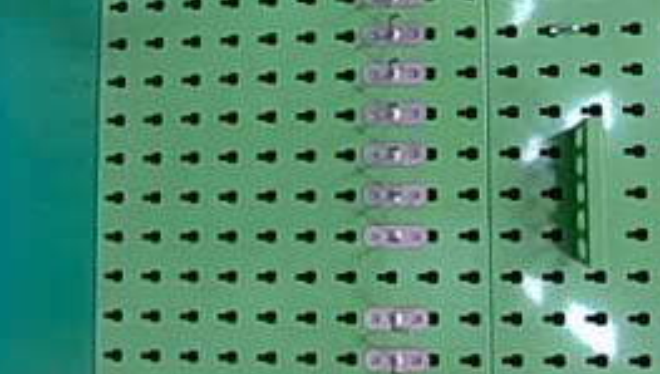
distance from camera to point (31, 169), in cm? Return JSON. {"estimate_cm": 62.0}
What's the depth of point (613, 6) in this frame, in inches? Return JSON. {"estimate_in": 24.6}
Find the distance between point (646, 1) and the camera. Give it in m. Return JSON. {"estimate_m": 0.617}
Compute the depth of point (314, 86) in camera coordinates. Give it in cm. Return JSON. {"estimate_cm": 68.4}
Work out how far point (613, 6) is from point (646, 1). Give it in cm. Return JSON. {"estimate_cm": 3.9}
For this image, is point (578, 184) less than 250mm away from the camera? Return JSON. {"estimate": false}
